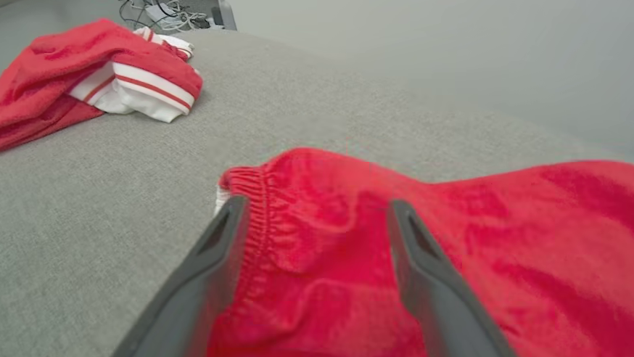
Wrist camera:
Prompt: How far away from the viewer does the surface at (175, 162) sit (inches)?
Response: Looks like 9.8 inches.

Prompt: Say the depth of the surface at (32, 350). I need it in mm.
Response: The camera is 159 millimeters from the surface at (32, 350).

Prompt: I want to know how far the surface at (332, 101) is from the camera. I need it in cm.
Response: Roughly 30.3 centimeters from the viewpoint.

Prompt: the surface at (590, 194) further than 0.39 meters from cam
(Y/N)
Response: N

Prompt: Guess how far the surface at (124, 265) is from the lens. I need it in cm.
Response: Depth: 18.6 centimeters.

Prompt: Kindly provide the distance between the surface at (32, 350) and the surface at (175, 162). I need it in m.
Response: About 0.132 meters, straight-line.

